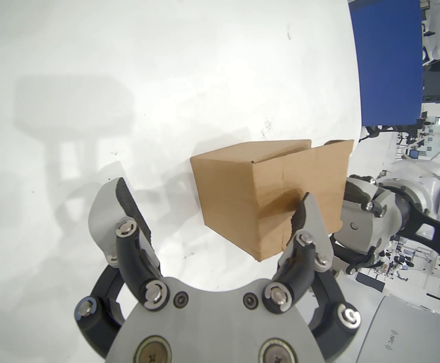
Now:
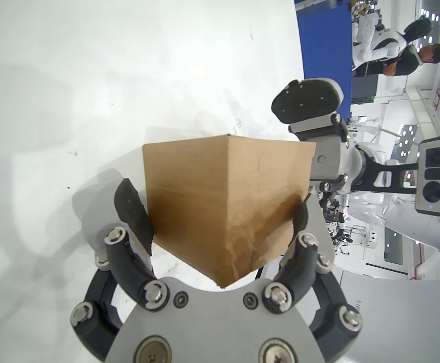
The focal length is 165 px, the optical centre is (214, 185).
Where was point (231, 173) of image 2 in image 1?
moved
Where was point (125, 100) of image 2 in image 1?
[157, 112]
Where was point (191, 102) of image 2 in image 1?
[217, 110]
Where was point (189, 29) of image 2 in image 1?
[218, 42]
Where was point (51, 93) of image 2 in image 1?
[101, 110]
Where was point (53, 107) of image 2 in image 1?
[103, 120]
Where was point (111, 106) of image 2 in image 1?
[145, 117]
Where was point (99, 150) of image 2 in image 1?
[135, 153]
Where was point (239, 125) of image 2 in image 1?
[269, 128]
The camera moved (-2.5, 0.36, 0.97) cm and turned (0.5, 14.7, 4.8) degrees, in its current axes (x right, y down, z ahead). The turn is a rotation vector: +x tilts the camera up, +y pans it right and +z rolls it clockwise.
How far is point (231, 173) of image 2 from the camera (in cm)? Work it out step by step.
Same point in image 1: it moved, so can't triangulate
Depth by eye ~ 7.5 cm
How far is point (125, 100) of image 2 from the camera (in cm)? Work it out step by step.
Same point in image 1: (157, 112)
Lens distortion: small
With the camera's turn undone = (157, 112) rotated by (-0.5, -14.7, -4.8) degrees = (97, 111)
Shift in x = 97 - 125 = -28 px
Pixels from centre = 97 - 214 = -117 px
Depth = (focal length * move right - pixels from centre * move ahead) / shift = (165 * (-2.5) - (-117) * 0.97) / (-28) = (-412.5 - (-113.49)) / (-28) = -299.01 / (-28) = 10.7 cm
